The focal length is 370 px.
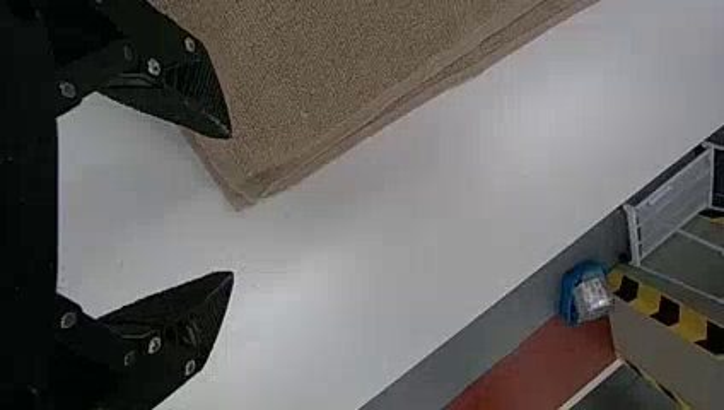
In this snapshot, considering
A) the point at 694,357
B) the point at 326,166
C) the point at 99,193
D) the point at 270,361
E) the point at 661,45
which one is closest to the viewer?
the point at 99,193

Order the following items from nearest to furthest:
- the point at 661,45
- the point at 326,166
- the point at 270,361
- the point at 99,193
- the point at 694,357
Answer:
the point at 99,193, the point at 326,166, the point at 270,361, the point at 661,45, the point at 694,357

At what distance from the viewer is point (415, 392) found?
169.6cm

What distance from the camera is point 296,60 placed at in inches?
9.17

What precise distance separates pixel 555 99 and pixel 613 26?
80mm

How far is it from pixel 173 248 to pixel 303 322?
12.0 cm

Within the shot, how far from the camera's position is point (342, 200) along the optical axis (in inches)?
11.05

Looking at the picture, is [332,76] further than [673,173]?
No

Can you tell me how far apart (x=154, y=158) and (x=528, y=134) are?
29.3cm

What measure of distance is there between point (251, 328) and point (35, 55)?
236 millimetres

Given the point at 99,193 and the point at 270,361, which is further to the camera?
the point at 270,361

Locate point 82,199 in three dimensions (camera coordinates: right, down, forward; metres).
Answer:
(-0.166, -0.003, 0.215)

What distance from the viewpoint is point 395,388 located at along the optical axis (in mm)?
1635

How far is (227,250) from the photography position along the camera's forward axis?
0.852ft

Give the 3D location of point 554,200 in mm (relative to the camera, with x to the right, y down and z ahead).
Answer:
(188, -3, 371)

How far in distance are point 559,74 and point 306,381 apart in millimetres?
350

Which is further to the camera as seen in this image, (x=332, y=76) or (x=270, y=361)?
(x=270, y=361)

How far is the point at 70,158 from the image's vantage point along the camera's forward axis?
206 mm

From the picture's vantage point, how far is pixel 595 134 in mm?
360

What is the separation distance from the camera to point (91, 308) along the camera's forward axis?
238 mm

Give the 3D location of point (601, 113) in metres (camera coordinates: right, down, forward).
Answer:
(0.226, -0.086, 0.354)

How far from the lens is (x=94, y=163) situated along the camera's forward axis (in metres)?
0.211

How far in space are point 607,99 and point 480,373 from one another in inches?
71.30
